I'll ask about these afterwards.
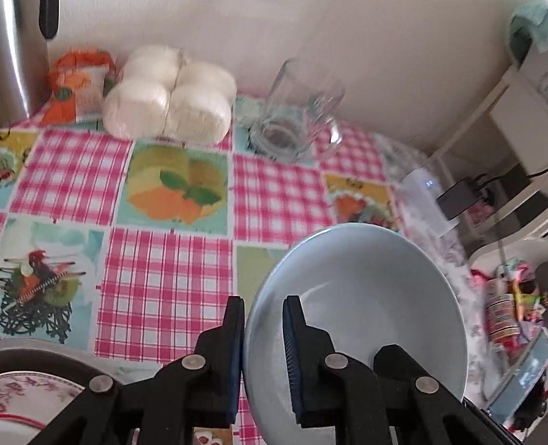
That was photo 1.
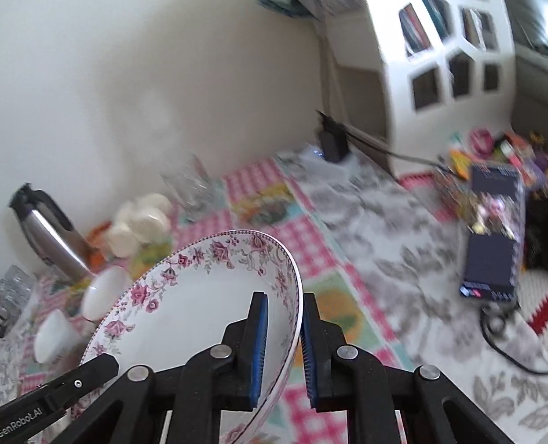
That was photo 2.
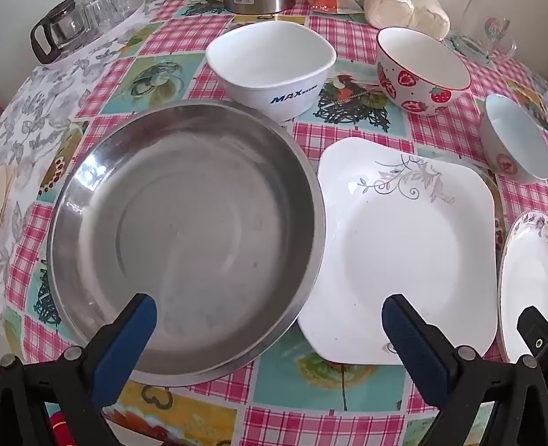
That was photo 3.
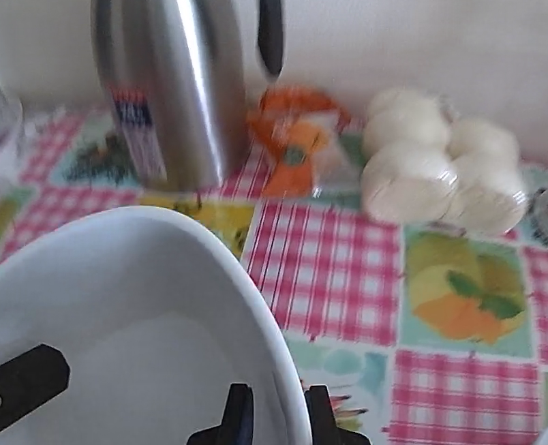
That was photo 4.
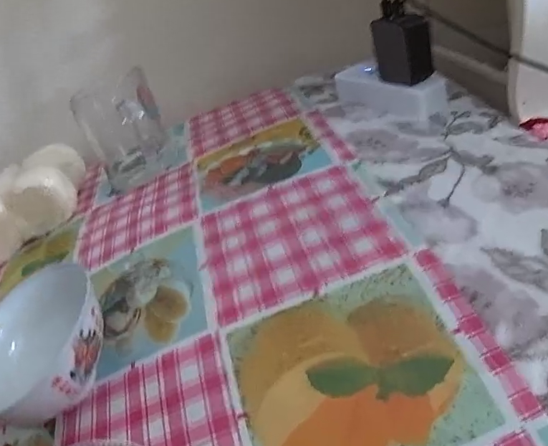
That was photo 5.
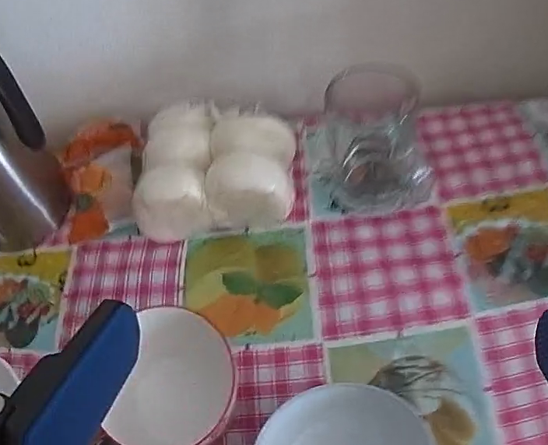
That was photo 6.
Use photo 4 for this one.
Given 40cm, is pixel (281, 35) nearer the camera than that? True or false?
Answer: True
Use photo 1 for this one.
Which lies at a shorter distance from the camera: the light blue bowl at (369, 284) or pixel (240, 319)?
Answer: Pixel (240, 319)
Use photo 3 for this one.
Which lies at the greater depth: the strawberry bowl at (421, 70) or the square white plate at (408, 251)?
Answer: The strawberry bowl
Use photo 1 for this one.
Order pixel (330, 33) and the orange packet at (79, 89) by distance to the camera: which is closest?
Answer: The orange packet at (79, 89)
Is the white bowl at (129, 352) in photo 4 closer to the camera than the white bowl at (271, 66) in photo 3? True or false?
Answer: True
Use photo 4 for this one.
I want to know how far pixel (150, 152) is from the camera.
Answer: Roughly 35.9cm
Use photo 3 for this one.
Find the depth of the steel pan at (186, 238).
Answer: Roughly 21.1cm
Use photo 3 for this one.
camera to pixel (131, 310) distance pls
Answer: Roughly 8.7cm
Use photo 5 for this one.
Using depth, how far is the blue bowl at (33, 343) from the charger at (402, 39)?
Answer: Roughly 37.9cm
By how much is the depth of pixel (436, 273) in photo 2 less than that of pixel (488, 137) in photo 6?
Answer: 18.9cm
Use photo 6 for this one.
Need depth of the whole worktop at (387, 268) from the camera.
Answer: Roughly 40.8cm
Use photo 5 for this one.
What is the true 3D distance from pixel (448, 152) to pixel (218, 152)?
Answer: Roughly 22.7cm
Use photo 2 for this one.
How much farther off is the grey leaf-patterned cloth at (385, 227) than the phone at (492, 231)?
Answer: Roughly 13.9cm
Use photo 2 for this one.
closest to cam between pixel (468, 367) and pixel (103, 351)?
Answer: Pixel (103, 351)
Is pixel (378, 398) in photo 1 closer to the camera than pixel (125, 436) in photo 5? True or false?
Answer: True
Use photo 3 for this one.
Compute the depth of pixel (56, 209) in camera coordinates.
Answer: Roughly 18.7cm
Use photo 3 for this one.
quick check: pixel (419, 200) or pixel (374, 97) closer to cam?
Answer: Pixel (419, 200)
